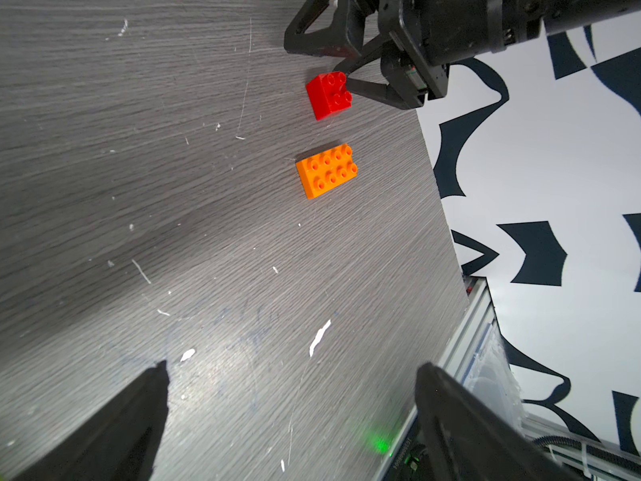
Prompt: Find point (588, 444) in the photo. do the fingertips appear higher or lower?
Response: Higher

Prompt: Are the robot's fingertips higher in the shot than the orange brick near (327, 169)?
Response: No

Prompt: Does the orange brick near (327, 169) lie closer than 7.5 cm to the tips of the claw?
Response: No

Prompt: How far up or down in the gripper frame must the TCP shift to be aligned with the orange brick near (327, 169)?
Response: 2.6 cm up

